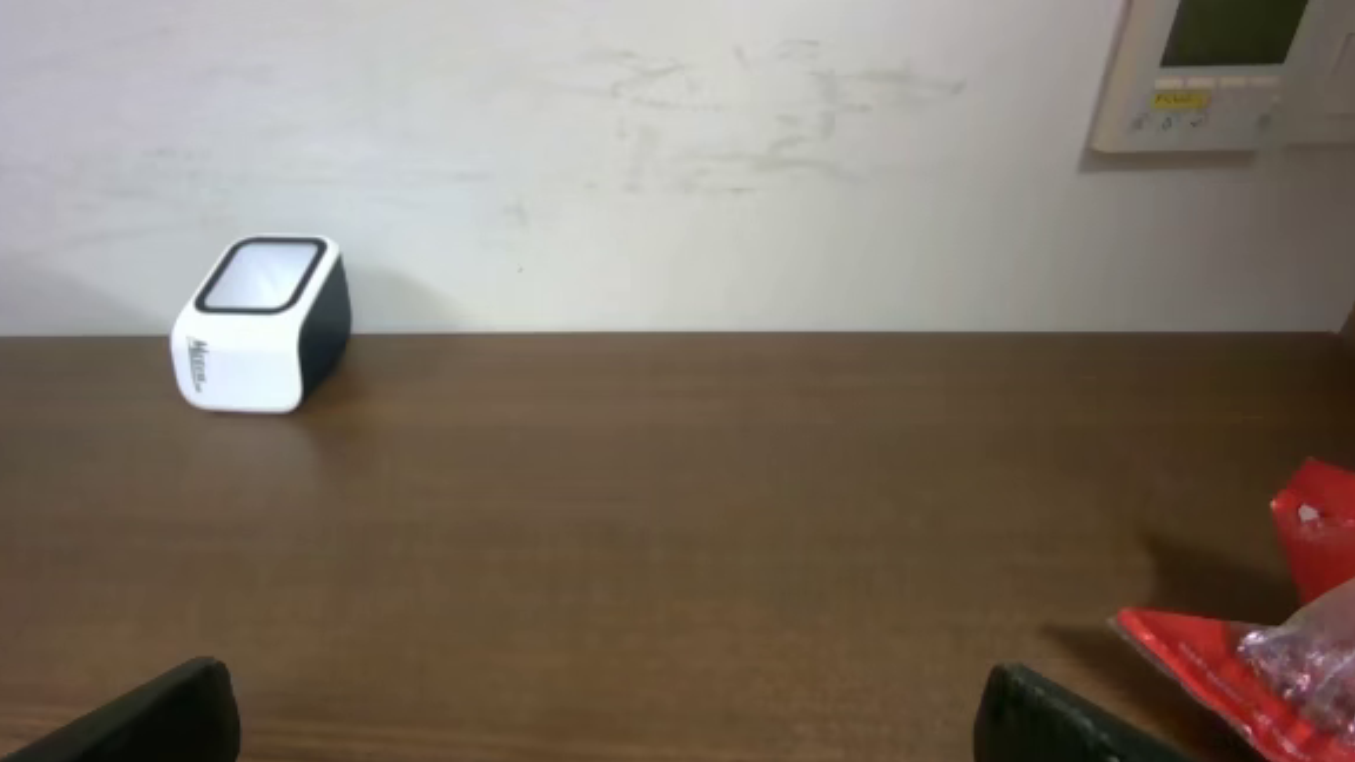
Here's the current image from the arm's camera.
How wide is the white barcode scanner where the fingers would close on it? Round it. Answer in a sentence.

I'd say 12 cm.

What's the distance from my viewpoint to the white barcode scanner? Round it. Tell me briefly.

Looks like 50 cm.

